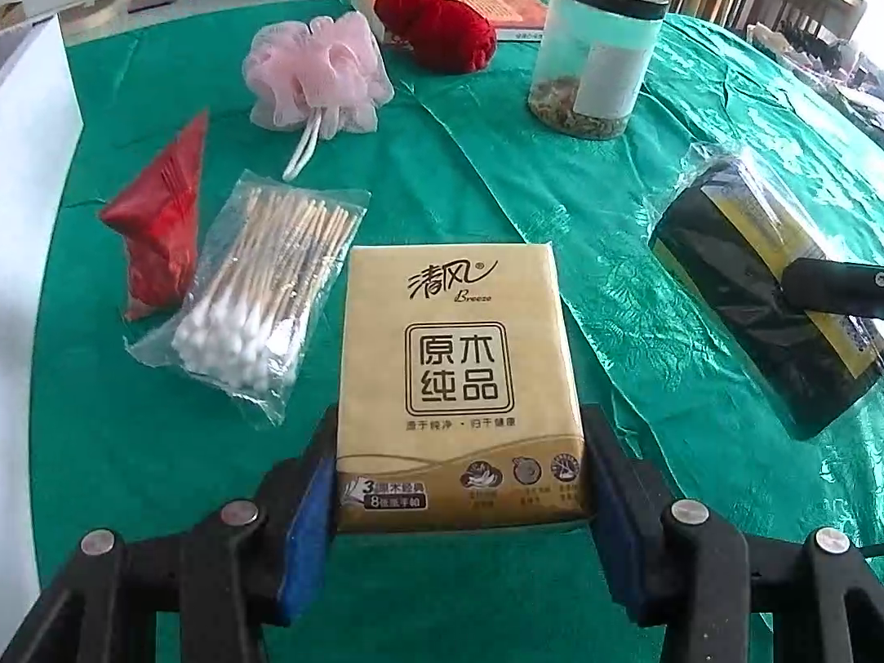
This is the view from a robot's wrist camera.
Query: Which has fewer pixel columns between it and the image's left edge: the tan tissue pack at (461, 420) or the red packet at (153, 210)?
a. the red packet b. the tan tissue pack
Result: a
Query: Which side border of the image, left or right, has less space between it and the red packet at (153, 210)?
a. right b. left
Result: b
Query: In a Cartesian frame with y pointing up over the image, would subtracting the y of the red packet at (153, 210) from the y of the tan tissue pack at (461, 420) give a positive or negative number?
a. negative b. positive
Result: a
